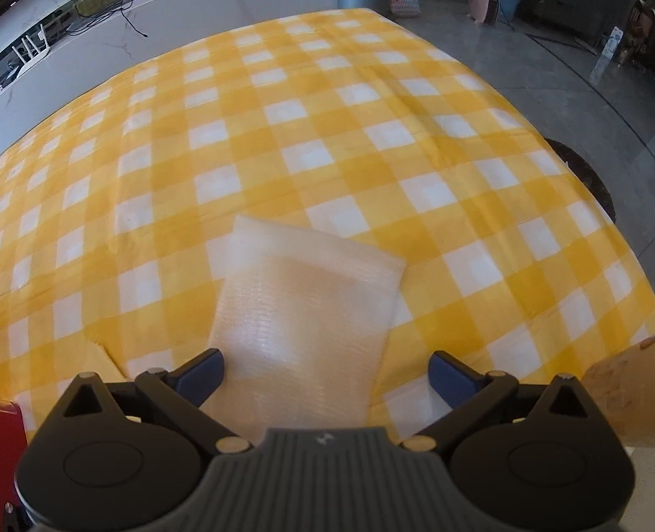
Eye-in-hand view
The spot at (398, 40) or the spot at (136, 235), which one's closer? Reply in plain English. The spot at (136, 235) is closest.
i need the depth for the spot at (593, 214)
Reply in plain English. Around 17.4 centimetres.
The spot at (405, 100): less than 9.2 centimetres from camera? No
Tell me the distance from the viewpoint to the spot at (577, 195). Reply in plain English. The depth is 18.0 centimetres.
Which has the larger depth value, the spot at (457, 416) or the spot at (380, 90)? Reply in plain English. The spot at (380, 90) lies farther out.
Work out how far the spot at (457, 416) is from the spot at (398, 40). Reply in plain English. Straight line: 34.1 centimetres.
